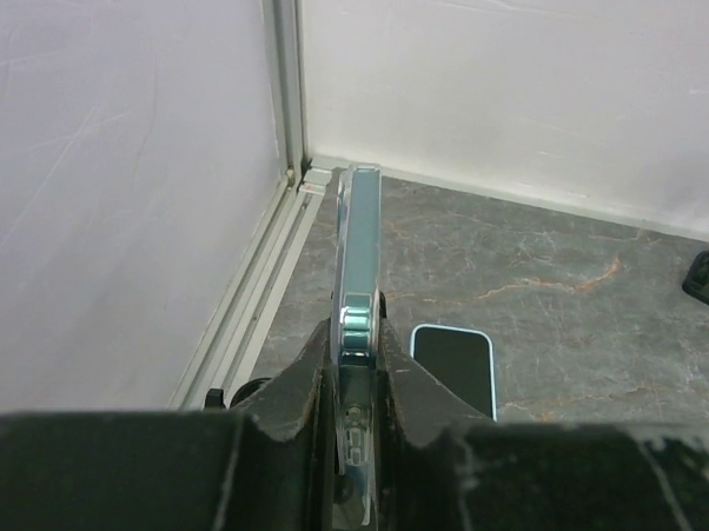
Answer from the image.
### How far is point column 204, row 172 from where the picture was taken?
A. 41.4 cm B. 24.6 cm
A. 41.4 cm

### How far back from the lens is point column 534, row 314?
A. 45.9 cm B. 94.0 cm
A. 45.9 cm

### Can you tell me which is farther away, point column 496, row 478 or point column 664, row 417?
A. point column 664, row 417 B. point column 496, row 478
A. point column 664, row 417

